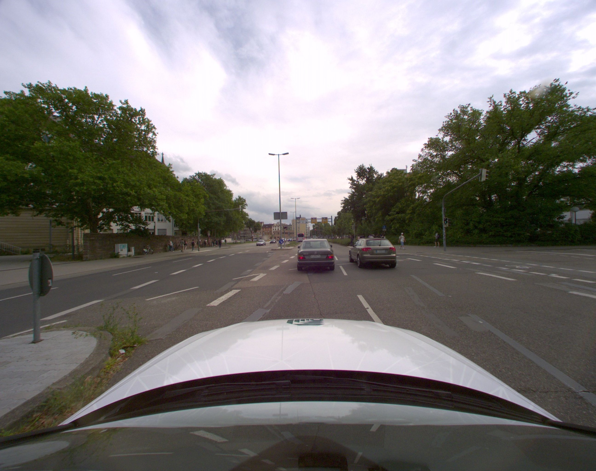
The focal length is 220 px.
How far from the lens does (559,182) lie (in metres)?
22.4

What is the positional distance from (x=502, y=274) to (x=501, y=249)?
55.6 ft

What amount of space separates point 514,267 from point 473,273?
3.09m

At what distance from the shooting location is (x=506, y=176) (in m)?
21.5

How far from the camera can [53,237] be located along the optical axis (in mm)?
29724

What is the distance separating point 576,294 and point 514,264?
6296 mm

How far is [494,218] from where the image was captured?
2354cm

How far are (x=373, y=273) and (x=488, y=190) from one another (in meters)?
24.0

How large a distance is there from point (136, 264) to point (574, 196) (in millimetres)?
42589

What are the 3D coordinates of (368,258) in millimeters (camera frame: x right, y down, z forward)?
(2912, 1052, 9826)

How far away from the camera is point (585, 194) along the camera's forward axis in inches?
878

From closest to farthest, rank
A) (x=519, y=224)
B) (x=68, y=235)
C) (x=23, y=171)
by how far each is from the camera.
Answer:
(x=23, y=171) → (x=519, y=224) → (x=68, y=235)

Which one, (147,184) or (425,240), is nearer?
(147,184)

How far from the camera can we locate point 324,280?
25.2 feet

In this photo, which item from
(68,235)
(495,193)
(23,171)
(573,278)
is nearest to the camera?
(573,278)

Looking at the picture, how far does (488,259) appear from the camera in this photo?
13.4 meters

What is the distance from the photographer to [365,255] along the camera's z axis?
32.8ft

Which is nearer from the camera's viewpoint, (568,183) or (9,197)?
(9,197)

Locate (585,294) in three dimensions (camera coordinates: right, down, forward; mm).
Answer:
(7225, 1517, 5683)

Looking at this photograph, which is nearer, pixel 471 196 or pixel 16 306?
pixel 16 306

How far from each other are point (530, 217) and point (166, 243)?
4333 cm

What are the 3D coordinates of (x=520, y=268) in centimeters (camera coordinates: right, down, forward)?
(962, 151, 983)

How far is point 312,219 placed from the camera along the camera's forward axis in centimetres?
6687
